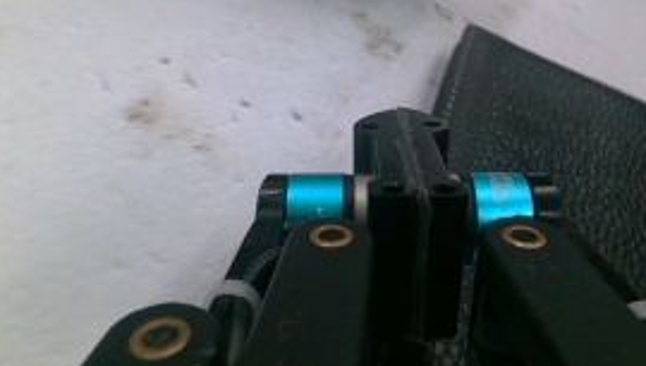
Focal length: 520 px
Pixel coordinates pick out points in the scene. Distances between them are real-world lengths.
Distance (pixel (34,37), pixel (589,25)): 19.0 centimetres
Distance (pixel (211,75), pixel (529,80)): 9.3 centimetres
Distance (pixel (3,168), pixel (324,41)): 9.1 centimetres
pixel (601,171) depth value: 13.0 centimetres
